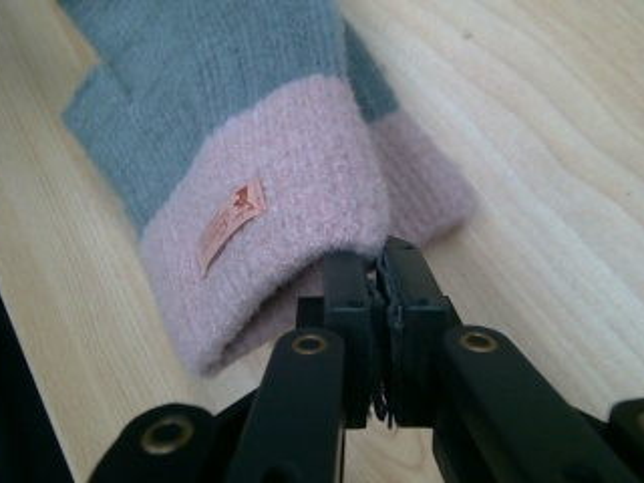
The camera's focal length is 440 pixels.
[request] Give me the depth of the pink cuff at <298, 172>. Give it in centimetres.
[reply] 12.1 cm
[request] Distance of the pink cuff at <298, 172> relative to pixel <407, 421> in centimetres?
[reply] 7.0 cm
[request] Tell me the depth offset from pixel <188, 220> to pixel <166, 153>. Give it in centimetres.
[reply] 2.5 cm
